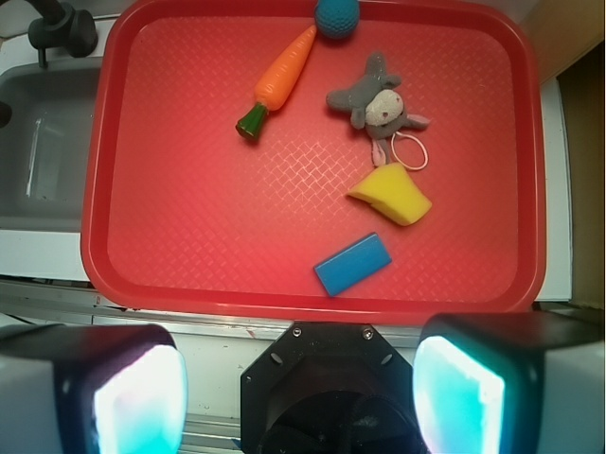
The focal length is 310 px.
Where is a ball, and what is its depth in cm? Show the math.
Position in the image: (337, 16)
Opposite edges: (315, 19), (359, 19)
Apparent size = 359 - 315 = 44 px
Physical size ≈ 3.9 cm
Depth = focal length · physical size / apparent size = 310 · 3.9 / 44 = 27.5 cm
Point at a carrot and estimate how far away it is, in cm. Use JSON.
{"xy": [280, 78], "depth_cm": 26.8}
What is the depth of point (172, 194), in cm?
28.8
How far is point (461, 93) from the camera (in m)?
0.284
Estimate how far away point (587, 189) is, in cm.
26.0
